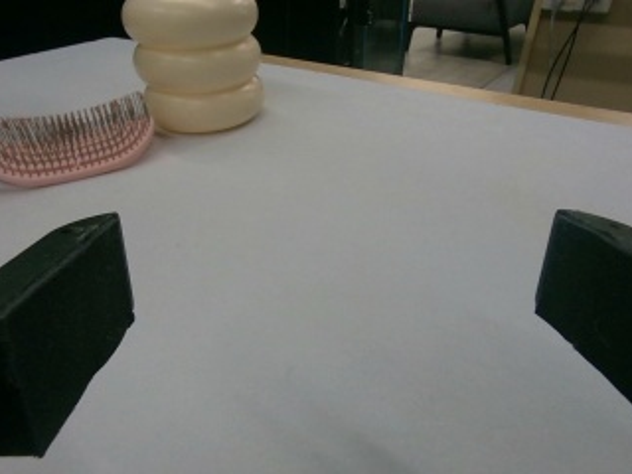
Prompt: Distance of the spot at pixel (x=188, y=447) from the lens, in meters?
Response: approximately 0.139 meters

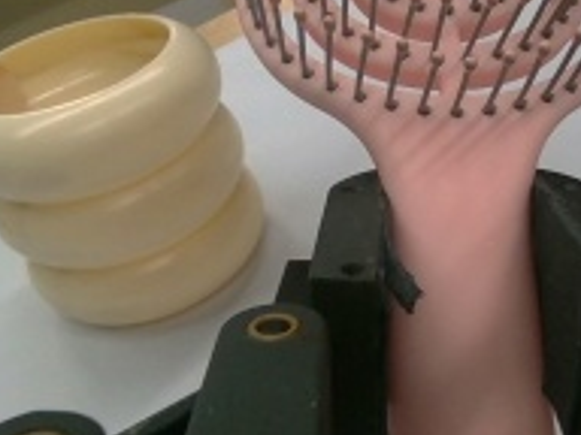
Prompt: Distance of the spot at pixel (x=403, y=4) from the lens, in meters?
Response: approximately 0.091 meters

